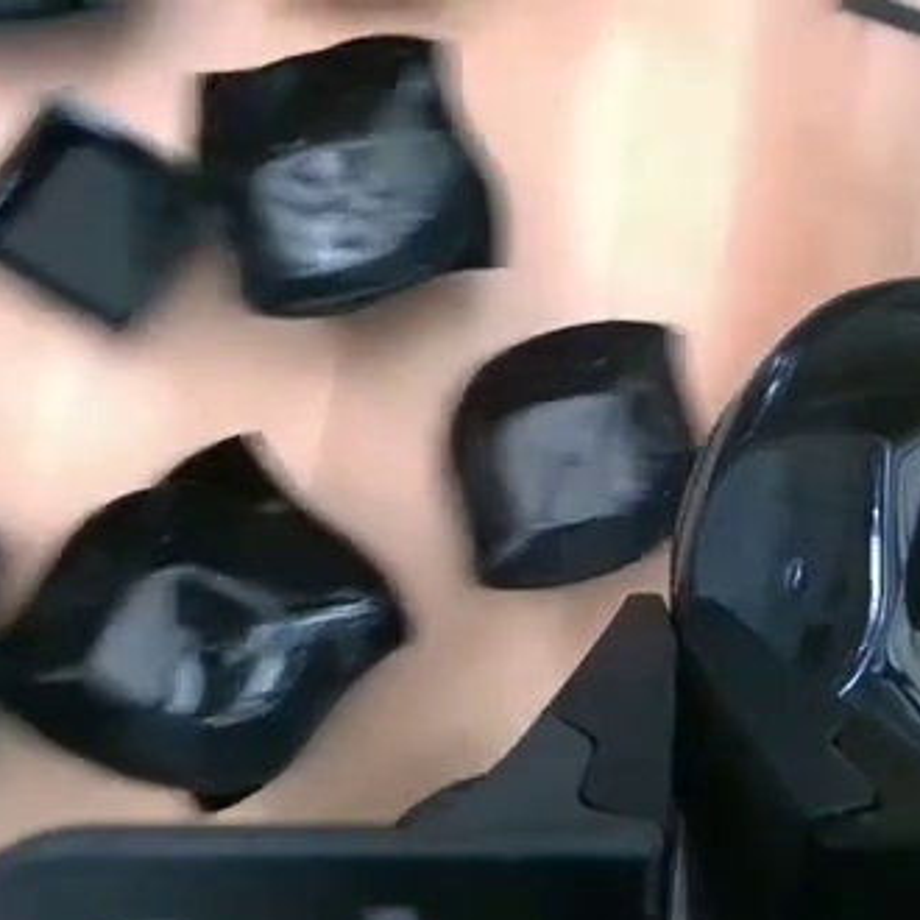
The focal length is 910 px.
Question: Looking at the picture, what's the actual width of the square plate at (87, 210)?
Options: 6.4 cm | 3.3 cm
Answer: 6.4 cm

